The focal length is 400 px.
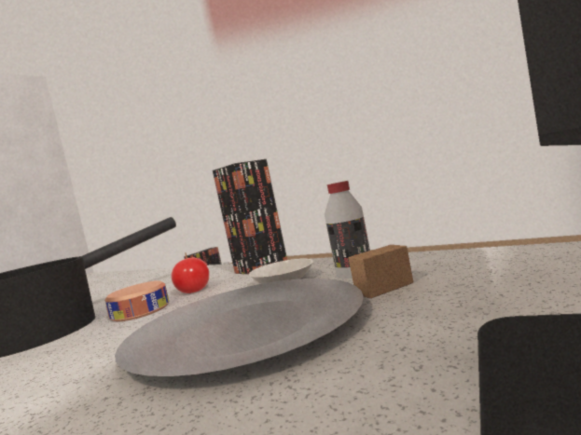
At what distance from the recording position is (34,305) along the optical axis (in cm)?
52.1

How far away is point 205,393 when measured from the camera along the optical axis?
30.0 cm

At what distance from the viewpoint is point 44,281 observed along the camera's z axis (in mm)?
531

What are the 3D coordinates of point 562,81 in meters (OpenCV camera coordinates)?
(0.192, -0.096, 0.284)

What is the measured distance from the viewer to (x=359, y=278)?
1.474ft

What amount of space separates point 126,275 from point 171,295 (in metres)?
0.411

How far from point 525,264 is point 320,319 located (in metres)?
0.247

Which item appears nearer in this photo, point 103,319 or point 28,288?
point 28,288

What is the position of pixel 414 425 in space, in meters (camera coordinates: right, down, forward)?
(0.066, 0.111, 0.215)

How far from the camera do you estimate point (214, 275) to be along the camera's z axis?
76.8 centimetres

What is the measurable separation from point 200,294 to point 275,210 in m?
0.197

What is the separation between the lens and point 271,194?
0.715 metres

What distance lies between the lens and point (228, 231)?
0.727m

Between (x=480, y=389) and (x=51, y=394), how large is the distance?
349 mm

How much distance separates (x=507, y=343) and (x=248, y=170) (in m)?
0.501

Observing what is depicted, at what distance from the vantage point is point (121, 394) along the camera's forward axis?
0.328m

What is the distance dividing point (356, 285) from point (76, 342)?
35.4 centimetres

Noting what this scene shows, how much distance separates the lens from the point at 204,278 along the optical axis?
0.641m

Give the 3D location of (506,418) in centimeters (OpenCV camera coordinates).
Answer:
(10.2, 9.5, 19.1)

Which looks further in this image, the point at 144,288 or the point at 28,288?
the point at 144,288
